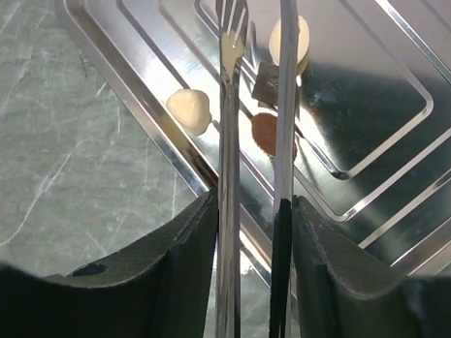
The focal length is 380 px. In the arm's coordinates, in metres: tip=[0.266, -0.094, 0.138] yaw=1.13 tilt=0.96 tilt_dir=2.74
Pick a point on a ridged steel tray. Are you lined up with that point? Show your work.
Ridged steel tray: at (440, 99)
Going straight down, the gripper lands at: (271, 196)
Error right in the image ≈ 0.120 m
Error up in the image ≈ 0.071 m
Image right, in the arm's axes = (cos(yaw), sin(yaw)) = (cos(1.13), sin(1.13)) = (0.427, 0.904)
Image up, in the arm's axes = (-sin(yaw), cos(yaw)) = (-0.904, 0.427)
Move = error right * image right + error up * image up = 0.120 * (0.427, 0.904) + 0.071 * (-0.904, 0.427) = (-0.013, 0.139) m
Goal = tip + move = (0.266, -0.094) + (-0.013, 0.139) = (0.253, 0.045) m
Distance to move = sqrt((-0.013)^2 + 0.139^2) = 0.140 m
Lined up (within 0.02 m)? 0.140 >= 0.02, so no
